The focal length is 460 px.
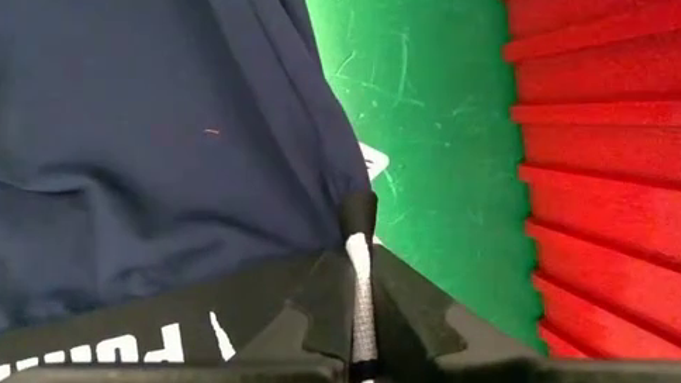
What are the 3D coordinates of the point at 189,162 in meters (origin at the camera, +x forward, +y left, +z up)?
(0.192, 0.065, 0.012)

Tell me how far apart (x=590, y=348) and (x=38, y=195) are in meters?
0.27

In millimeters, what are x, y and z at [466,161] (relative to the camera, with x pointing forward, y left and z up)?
(252, -67, 16)

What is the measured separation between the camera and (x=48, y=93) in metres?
0.18

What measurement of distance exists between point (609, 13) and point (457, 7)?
3.02 inches

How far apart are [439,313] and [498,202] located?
20.4 cm

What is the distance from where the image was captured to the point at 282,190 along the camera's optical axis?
0.20m

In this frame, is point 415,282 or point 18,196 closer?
point 415,282

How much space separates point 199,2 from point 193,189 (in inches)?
3.05

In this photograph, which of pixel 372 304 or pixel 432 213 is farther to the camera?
pixel 432 213

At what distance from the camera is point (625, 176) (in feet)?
0.64

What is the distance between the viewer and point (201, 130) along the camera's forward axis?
0.631 ft

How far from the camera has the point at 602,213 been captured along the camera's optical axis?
21.1cm

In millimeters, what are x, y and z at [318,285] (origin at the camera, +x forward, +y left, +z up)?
(81, 4, -17)

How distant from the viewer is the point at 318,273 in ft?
0.28

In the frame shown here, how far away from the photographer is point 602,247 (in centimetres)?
21.6

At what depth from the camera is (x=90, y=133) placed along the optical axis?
0.18 m

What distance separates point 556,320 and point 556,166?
0.09 metres

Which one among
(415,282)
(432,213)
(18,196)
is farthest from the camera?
(432,213)

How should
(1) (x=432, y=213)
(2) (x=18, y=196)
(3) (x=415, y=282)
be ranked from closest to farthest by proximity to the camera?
1. (3) (x=415, y=282)
2. (2) (x=18, y=196)
3. (1) (x=432, y=213)

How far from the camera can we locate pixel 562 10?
0.665 ft

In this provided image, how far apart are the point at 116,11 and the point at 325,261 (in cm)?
15.3

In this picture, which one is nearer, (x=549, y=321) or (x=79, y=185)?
(x=79, y=185)
